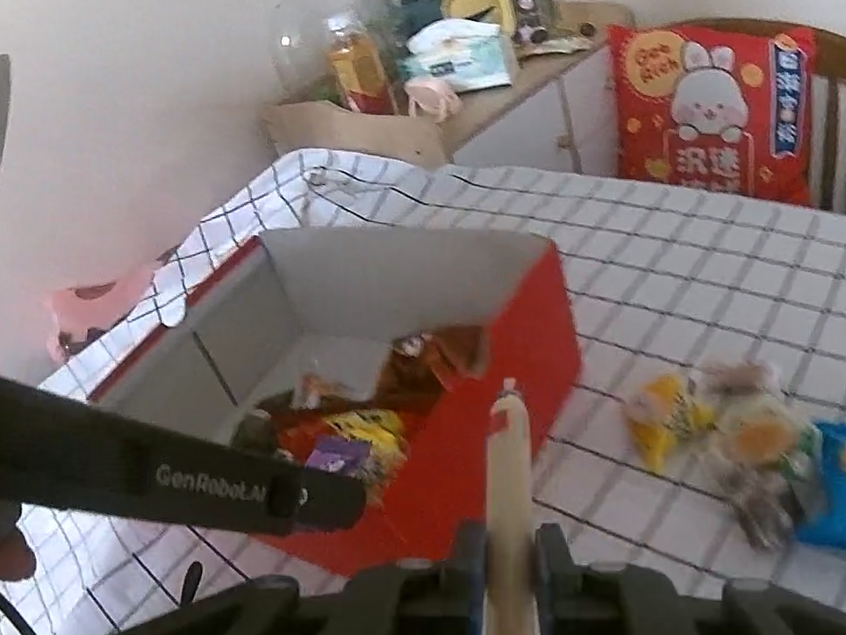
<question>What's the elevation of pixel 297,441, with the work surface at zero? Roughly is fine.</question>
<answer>5 centimetres.</answer>
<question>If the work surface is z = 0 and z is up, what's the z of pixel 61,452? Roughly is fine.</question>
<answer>25 centimetres.</answer>
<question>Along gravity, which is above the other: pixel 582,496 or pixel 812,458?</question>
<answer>Pixel 812,458.</answer>
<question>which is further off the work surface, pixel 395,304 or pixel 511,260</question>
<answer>Pixel 511,260.</answer>
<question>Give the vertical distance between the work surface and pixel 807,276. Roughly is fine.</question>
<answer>0 centimetres.</answer>
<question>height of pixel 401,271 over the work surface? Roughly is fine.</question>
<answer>7 centimetres.</answer>
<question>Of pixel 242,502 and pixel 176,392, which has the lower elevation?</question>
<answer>Pixel 176,392.</answer>
